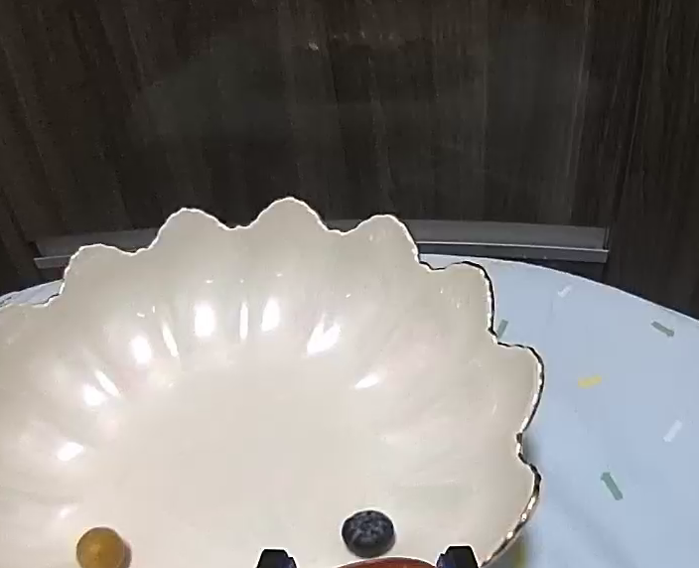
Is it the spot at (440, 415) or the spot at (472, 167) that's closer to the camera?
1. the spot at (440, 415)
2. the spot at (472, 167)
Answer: 1
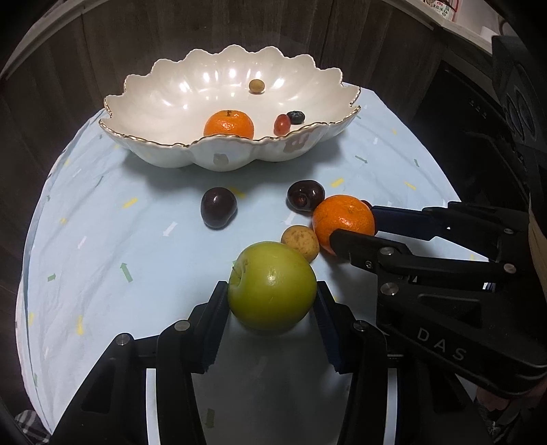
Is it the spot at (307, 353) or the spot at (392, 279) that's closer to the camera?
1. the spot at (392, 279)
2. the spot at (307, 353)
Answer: 1
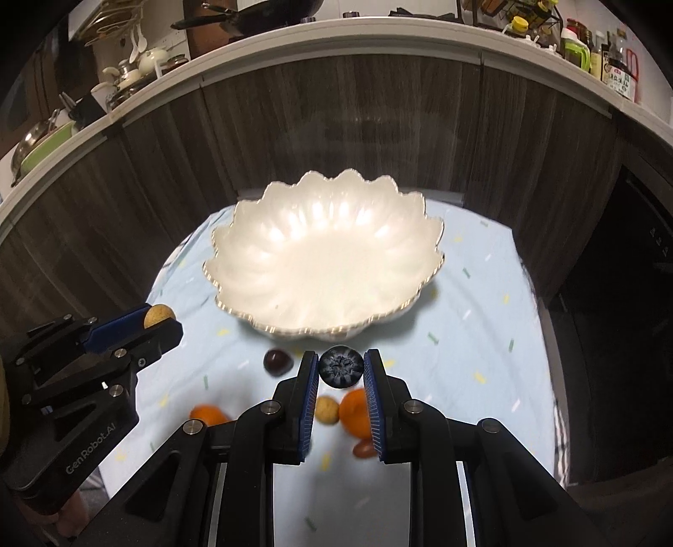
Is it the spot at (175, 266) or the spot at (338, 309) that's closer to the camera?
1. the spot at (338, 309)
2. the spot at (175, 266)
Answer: 1
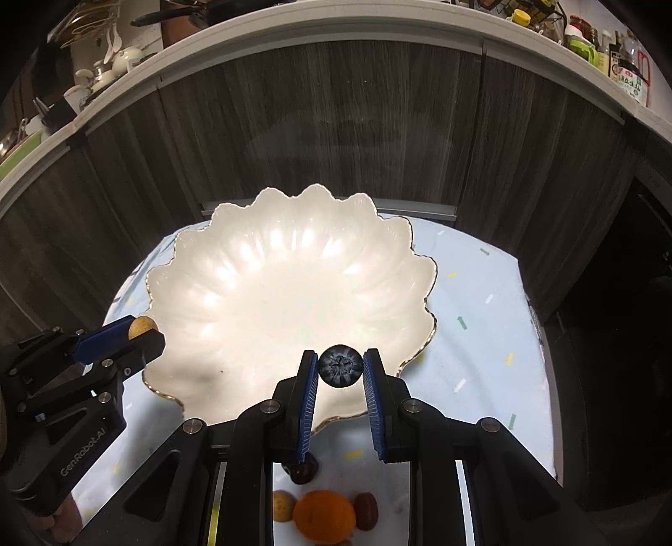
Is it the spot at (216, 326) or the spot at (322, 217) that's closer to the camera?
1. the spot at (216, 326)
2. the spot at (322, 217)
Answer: 1
